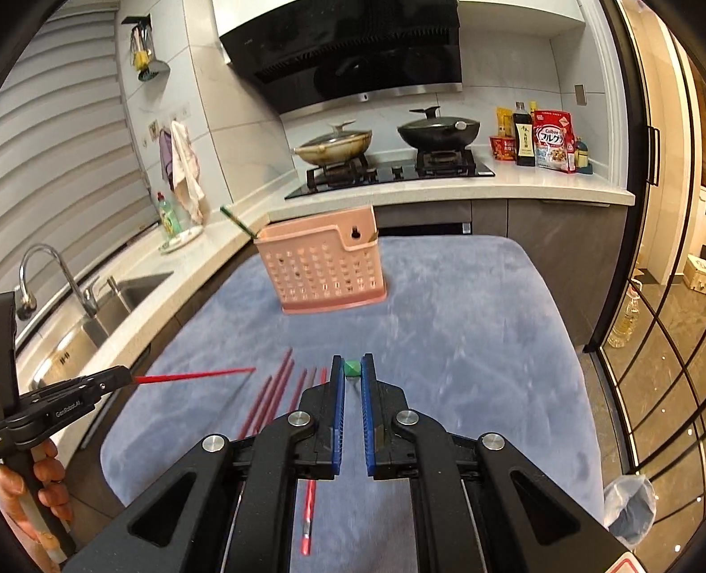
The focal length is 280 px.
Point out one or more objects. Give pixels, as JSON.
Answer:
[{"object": "slim green chopstick", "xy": [350, 367]}]

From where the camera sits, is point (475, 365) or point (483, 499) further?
point (475, 365)

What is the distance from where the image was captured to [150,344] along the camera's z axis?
0.466 meters

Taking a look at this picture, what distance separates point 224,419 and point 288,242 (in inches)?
10.49

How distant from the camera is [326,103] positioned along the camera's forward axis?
110.4cm

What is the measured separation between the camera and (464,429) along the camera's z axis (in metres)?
0.245

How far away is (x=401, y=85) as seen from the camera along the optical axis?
0.978m

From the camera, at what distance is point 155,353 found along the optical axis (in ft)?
1.563

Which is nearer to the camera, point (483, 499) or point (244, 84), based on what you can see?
point (483, 499)

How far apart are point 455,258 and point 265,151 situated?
1028 mm

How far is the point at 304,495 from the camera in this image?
216 millimetres

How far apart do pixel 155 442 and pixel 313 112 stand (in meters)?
1.397

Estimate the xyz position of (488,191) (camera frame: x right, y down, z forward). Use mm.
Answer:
(395, -281, 709)

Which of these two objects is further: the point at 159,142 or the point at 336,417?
the point at 159,142

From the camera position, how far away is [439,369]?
31.8cm

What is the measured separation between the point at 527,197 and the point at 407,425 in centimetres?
84.7

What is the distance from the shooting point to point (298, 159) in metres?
1.368

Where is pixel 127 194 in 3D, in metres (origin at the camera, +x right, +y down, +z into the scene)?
(-0.977, -0.410, 0.856)
